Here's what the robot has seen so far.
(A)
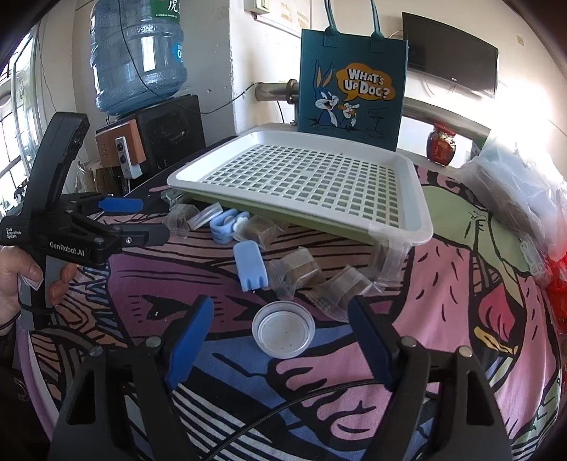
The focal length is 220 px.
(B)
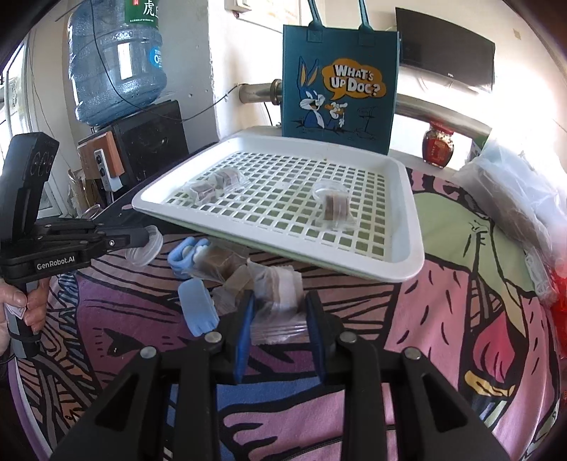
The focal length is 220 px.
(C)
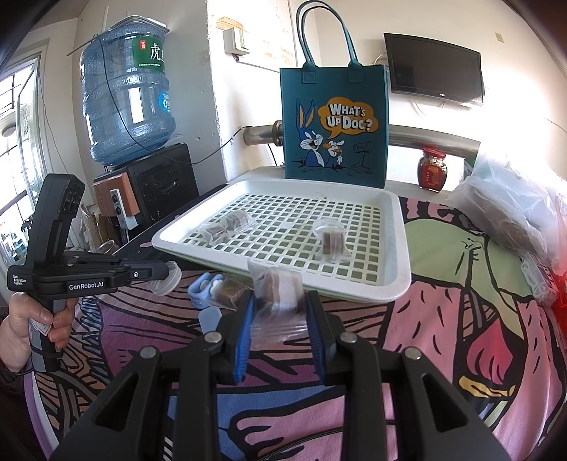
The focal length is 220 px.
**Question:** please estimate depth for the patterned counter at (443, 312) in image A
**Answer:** About 14.2 centimetres.

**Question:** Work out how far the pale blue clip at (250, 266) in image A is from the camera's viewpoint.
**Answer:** It's about 15.7 centimetres away.

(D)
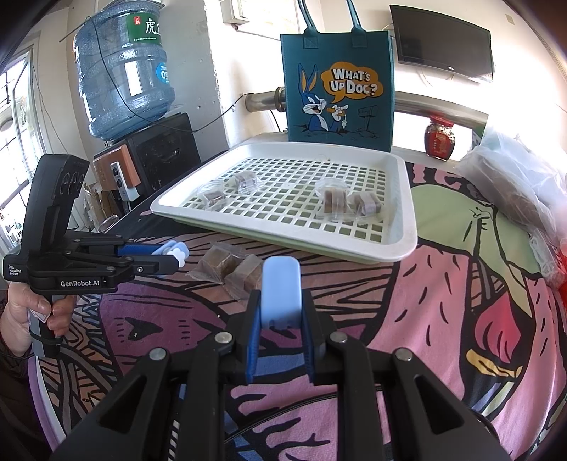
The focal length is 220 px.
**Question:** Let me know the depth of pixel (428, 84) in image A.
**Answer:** 93.5 centimetres.

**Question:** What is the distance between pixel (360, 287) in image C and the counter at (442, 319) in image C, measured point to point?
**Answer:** Best guess: 10.0 centimetres.

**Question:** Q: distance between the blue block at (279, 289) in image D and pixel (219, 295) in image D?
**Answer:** About 9.3 centimetres apart.

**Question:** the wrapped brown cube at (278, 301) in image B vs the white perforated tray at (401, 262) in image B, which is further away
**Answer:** It's the white perforated tray.

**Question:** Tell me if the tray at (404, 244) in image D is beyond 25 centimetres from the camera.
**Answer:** No

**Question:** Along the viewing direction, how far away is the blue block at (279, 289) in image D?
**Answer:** Close to 10.8 centimetres.

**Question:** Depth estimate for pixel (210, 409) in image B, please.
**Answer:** Roughly 4.5 centimetres.

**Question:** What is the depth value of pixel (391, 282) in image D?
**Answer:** It's about 16.9 centimetres away.

